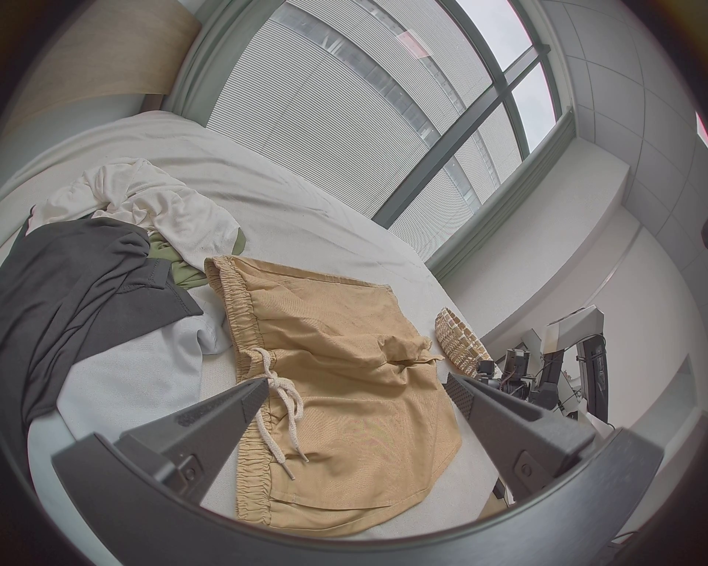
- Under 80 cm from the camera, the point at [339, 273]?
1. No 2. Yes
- 2.
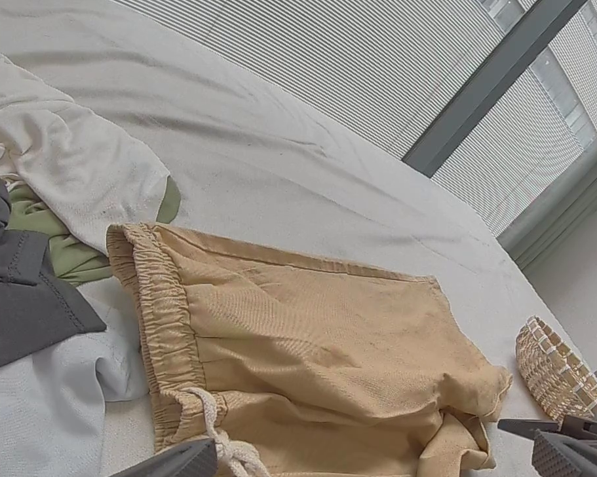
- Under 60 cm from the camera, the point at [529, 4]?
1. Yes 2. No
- 2.
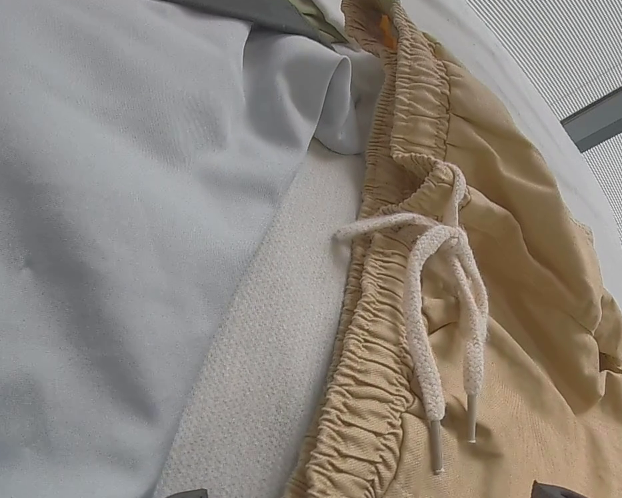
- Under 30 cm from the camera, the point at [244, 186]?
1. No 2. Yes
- 2.
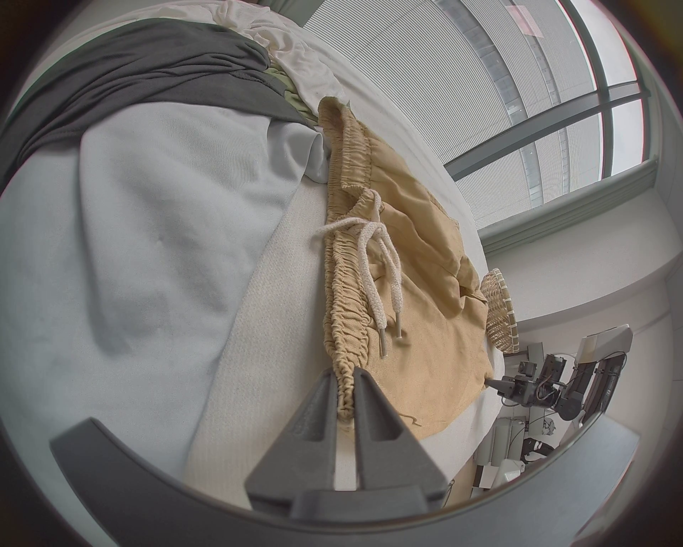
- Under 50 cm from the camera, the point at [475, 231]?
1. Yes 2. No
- 2.
